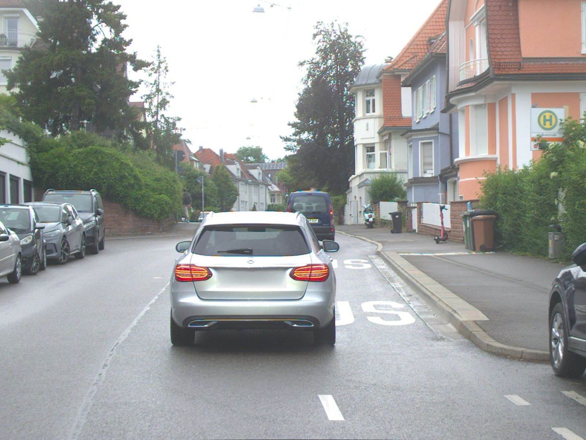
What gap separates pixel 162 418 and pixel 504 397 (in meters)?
2.91

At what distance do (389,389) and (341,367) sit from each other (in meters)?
1.33

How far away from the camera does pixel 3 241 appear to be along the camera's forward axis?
22525 mm

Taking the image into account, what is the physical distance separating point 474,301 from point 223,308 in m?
6.04

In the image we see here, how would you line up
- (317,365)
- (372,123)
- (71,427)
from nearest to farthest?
(71,427) < (317,365) < (372,123)

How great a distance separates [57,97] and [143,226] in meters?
9.66

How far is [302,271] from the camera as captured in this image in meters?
12.4

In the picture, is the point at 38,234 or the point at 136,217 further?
the point at 136,217

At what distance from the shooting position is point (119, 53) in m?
60.7

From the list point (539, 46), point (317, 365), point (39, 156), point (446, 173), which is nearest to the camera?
point (317, 365)

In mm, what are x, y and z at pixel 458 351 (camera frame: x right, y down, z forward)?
(1738, 1368, 13146)

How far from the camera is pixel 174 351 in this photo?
497 inches

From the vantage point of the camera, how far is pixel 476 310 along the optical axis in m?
16.1

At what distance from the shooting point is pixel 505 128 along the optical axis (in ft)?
147

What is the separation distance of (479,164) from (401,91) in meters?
27.1

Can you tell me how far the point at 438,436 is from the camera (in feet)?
27.0

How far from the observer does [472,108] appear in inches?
1856

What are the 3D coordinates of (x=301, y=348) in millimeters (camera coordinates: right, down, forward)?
(85, 1267, 12474)

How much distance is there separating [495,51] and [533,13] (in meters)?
5.23

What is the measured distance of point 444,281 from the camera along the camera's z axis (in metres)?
21.4

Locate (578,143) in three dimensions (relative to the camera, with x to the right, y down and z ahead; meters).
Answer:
(6.03, -1.60, 26.49)

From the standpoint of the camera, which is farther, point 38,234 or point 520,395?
point 38,234

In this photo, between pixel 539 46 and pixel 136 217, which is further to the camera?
pixel 136 217
